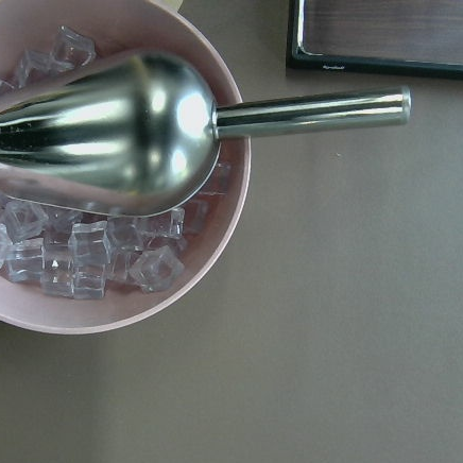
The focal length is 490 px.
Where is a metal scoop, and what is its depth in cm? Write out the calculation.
Location: (118, 140)
Edges: (161, 53), (206, 178)
Apparent size = √((206 - 161)² + (178 - 53)²) = 133 px
True size ≈ 7.1 cm
Depth = focal length × true size / apparent size = 490 × 7.1 / 133 = 26.2 cm
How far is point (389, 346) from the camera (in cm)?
36.9
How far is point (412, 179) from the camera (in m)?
0.373
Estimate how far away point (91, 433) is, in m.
0.367
